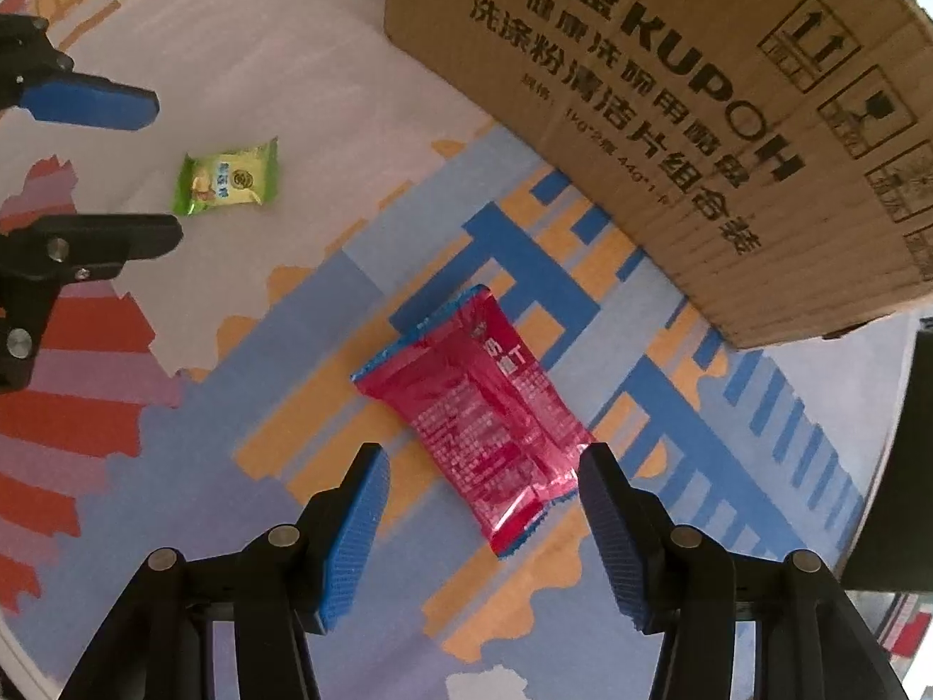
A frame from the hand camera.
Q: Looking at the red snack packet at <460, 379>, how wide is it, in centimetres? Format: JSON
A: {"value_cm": 4.6}
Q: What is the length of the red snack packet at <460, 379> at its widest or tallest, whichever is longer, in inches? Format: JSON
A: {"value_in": 2.9}
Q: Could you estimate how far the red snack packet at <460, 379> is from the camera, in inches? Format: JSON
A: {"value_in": 5.3}
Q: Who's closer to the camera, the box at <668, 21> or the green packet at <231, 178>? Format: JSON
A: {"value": "box"}
